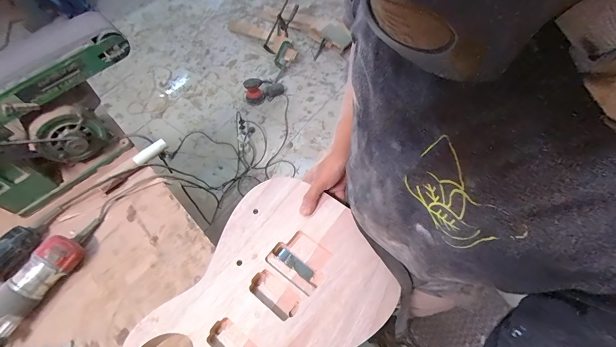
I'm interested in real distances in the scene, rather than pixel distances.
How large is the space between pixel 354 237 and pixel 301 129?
1288 millimetres

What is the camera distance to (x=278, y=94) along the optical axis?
6.105 feet

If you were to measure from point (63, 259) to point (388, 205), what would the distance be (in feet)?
2.14

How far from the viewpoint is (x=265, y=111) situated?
1.80m

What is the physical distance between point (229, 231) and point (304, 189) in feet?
0.48

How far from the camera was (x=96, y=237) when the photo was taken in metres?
0.69

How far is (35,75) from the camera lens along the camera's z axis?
579mm

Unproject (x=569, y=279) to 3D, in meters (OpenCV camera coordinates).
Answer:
(0.147, 0.060, 0.166)

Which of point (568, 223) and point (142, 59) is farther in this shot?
point (142, 59)

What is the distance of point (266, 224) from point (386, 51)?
1.168 ft

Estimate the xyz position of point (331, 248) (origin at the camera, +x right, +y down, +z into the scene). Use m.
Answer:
(0.039, 0.125, 0.493)

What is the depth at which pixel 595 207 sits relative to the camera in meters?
0.15

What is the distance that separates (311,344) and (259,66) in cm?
193.0

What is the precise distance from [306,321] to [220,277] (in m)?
0.15

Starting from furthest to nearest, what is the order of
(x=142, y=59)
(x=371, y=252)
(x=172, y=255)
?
(x=142, y=59) > (x=172, y=255) > (x=371, y=252)

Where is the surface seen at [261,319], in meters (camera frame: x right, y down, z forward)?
(-0.069, 0.215, 0.436)

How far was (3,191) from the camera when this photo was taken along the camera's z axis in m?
0.64

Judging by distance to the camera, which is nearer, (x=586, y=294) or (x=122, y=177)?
(x=586, y=294)

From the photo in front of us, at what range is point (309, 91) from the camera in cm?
187.8

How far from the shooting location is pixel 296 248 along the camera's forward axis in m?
0.49

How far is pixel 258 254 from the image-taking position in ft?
1.58

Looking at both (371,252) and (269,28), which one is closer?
(371,252)

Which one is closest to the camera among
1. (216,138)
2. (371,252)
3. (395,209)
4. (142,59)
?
(395,209)
